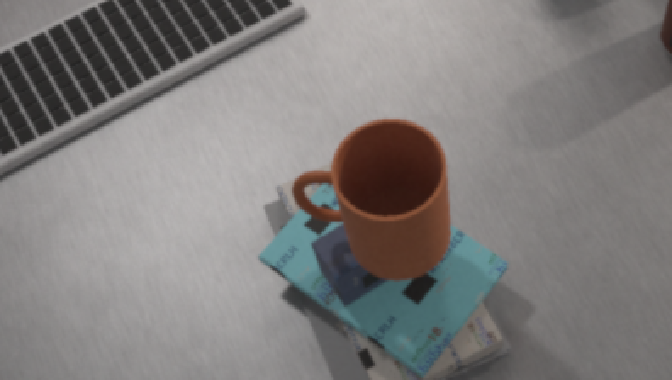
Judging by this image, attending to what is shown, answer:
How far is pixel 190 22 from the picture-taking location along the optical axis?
1.11 metres

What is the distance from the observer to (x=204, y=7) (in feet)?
3.66

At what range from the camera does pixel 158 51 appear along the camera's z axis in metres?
1.10

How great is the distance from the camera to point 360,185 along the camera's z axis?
85.4cm

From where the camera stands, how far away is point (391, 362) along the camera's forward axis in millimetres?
896

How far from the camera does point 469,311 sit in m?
0.90

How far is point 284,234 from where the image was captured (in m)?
0.95

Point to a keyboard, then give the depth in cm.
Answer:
(114, 53), 110.1 cm
